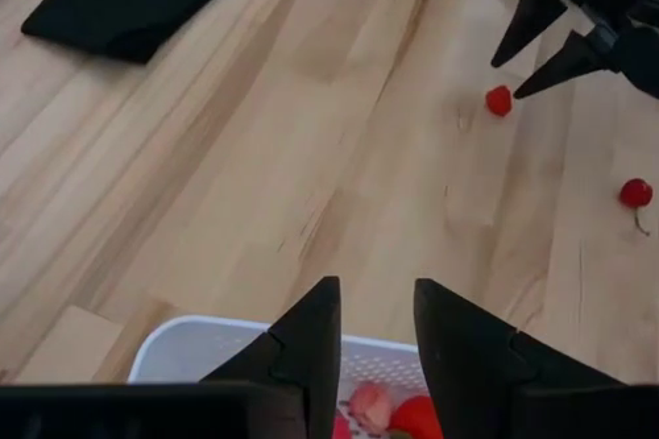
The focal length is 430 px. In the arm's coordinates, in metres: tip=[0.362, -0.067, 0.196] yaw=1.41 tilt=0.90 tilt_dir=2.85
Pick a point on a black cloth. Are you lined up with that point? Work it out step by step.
Black cloth: pixel (112, 20)
Where the gripper would land if it went straight down: (306, 410)
Gap right in the picture ≈ -0.194 m
Gap up in the picture ≈ 0.322 m
Picture right, in the arm's axes = (cos(yaw), sin(yaw)) = (cos(1.41), sin(1.41)) = (0.160, 0.987)
Picture up, in the arm's axes = (-sin(yaw), cos(yaw)) = (-0.987, 0.160)
Move = gap right × picture right + gap up × picture up = -0.194 × (0.160, 0.987) + 0.322 × (-0.987, 0.160) = (-0.349, -0.140) m
Goal = tip + move = (0.362, -0.067) + (-0.349, -0.140) = (0.013, -0.207) m
Length of the move = √((-0.349)² + (-0.140)²) = 0.376 m
Lined up (within 0.02 m)? 0.376 ≥ 0.02, so no
